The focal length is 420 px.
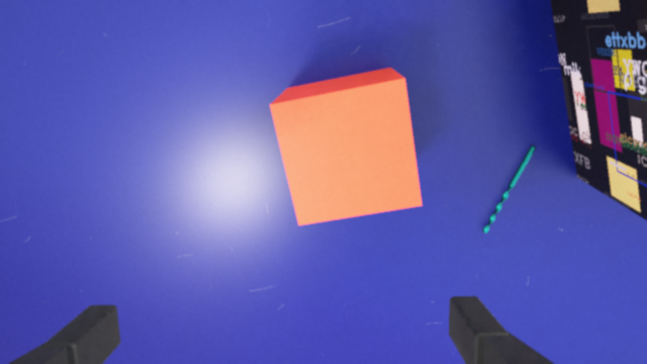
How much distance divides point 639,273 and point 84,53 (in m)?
0.350

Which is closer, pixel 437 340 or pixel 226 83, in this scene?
pixel 226 83

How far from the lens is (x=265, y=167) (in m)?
0.246

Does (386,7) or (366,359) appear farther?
(366,359)

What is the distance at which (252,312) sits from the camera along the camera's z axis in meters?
0.281

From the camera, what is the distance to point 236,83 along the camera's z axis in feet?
0.755

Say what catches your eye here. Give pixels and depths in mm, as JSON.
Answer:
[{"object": "cube", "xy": [348, 146], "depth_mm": 180}]

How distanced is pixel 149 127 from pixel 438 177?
6.68 inches

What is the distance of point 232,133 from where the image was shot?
240 millimetres

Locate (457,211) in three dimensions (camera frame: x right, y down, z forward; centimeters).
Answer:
(8.0, 1.8, 24.9)

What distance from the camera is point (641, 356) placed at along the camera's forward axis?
0.908ft

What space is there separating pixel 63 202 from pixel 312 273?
0.531ft

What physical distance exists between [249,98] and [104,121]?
0.086 m

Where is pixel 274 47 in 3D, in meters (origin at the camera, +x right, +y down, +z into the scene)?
(-0.026, -0.072, 0.223)

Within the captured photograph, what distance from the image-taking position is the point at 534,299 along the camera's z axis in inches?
10.49

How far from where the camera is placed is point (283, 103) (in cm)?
17.6

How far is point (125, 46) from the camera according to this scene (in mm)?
226

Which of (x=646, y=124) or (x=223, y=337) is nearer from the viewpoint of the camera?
(x=646, y=124)
